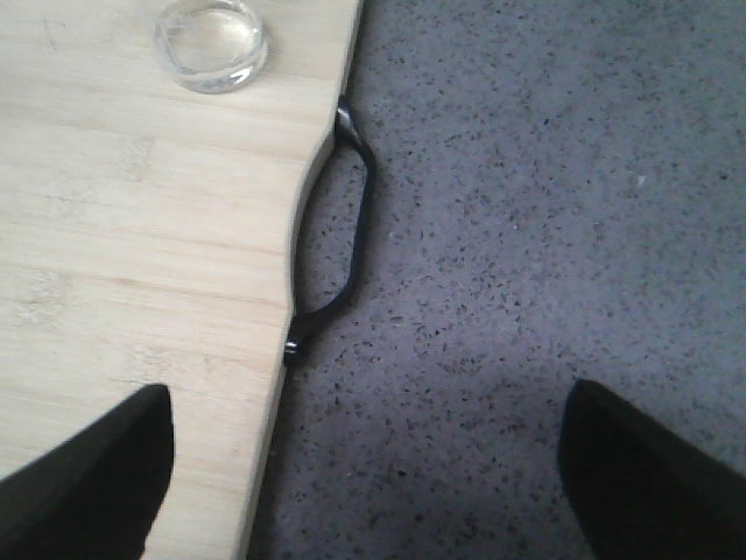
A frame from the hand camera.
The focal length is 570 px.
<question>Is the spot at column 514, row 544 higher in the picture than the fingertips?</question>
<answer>No.</answer>
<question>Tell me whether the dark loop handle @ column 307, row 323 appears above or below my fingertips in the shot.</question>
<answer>Above.</answer>
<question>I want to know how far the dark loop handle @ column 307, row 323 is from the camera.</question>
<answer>19.5 centimetres.</answer>
